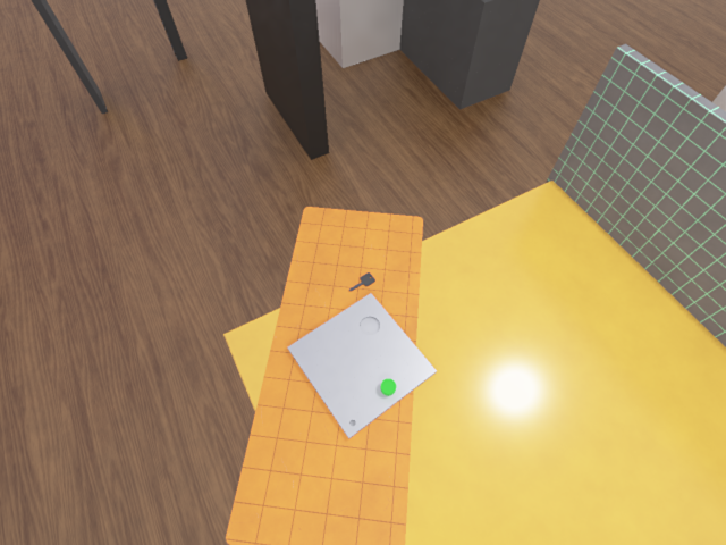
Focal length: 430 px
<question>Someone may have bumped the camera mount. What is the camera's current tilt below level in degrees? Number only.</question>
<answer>59</answer>
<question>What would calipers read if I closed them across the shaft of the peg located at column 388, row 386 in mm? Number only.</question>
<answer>24</answer>
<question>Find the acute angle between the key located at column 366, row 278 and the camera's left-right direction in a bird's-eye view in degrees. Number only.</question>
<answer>35</answer>
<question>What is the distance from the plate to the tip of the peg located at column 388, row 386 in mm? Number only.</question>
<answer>12</answer>
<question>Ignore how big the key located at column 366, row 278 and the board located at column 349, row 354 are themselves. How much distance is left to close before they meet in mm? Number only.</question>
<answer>18</answer>
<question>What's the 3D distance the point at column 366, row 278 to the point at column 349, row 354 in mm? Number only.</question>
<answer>146</answer>
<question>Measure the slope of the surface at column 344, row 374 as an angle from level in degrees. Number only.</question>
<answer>0</answer>
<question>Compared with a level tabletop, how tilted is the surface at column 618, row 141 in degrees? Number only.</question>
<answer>90</answer>
